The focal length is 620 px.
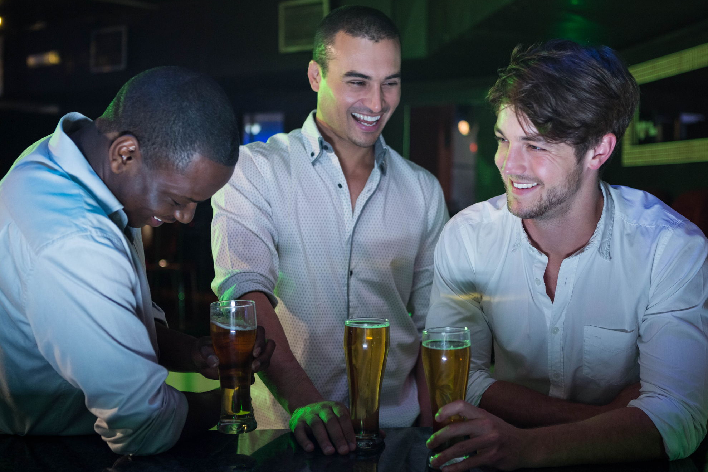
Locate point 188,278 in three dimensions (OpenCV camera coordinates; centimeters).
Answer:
(-244, 62, 917)

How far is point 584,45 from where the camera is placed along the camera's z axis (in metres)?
1.69

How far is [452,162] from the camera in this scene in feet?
26.7

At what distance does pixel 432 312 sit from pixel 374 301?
37 cm

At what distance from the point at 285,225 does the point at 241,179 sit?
207 mm

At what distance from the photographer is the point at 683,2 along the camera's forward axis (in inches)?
160

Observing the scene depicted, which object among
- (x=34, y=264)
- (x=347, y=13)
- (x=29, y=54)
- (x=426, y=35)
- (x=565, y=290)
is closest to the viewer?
(x=34, y=264)

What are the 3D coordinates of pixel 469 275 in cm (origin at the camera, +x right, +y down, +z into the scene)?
(33, 11, 176)

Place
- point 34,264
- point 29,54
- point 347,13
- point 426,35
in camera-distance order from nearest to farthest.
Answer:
point 34,264
point 347,13
point 426,35
point 29,54

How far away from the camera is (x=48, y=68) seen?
9.64 metres

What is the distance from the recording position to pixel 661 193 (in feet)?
15.8

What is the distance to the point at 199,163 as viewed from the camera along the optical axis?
124 centimetres

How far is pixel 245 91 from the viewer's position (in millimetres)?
8970

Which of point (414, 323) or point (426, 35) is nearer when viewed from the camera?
point (414, 323)

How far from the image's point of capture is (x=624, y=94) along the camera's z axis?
1.70m

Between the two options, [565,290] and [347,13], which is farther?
[347,13]

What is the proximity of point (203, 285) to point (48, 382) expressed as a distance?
7.79m

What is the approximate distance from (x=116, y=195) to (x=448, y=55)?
5.69m

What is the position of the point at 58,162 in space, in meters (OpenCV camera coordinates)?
(-0.58, -0.14, 1.22)

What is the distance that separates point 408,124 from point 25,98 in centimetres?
660

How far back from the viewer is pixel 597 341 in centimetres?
161

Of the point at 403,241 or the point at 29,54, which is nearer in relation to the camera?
the point at 403,241

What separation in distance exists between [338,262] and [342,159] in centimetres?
38
